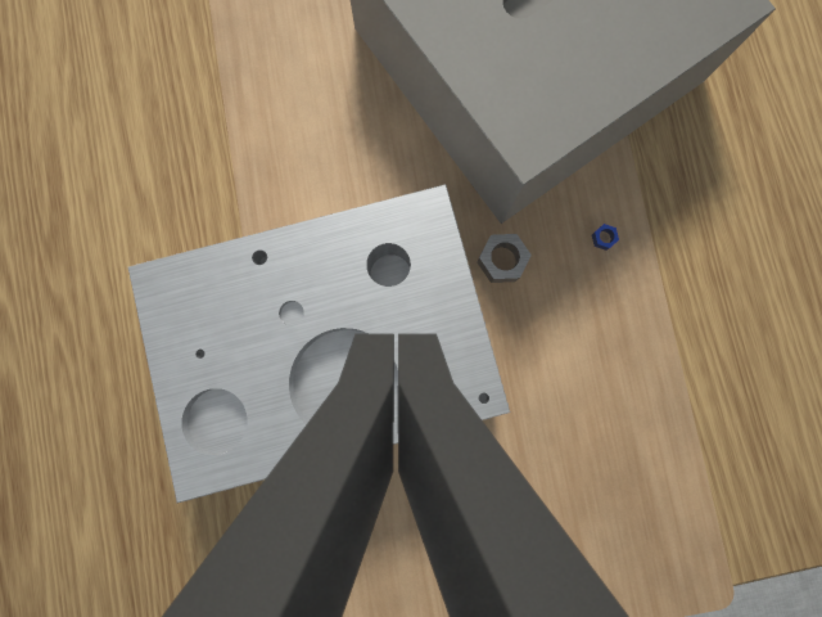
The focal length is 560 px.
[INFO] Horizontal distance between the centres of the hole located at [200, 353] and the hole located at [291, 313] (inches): 1.9 inches
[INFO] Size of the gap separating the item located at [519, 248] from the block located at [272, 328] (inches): 0.5 inches
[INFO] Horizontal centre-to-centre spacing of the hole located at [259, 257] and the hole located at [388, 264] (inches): 2.5 inches
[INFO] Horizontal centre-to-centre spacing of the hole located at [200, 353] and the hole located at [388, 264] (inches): 4.0 inches
